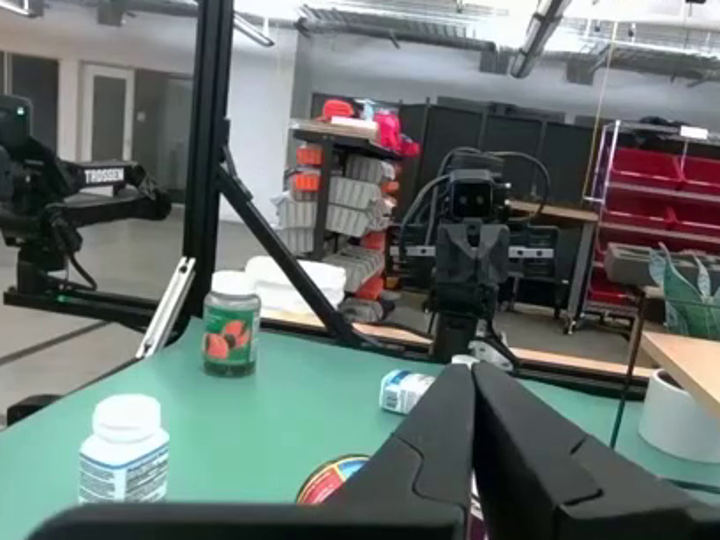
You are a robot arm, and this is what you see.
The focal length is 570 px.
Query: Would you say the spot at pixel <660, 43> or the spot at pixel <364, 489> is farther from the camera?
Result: spot at pixel <660, 43>
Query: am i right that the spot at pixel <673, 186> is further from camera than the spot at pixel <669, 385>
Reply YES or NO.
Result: YES
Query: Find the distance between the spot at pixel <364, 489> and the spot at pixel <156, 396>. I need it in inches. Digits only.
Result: 22.8
